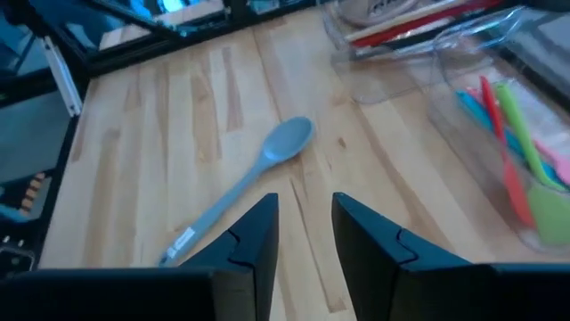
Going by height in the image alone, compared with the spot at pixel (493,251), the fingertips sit higher.
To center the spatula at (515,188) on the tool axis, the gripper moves 23.7 centimeters to the right and 8.2 centimeters down.
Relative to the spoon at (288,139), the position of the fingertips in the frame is lower.
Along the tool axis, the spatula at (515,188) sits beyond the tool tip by 18.0 centimeters.
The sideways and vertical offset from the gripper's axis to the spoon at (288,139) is 0.4 centimeters to the left and 6.4 centimeters down.
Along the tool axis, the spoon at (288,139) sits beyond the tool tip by 29.8 centimeters.
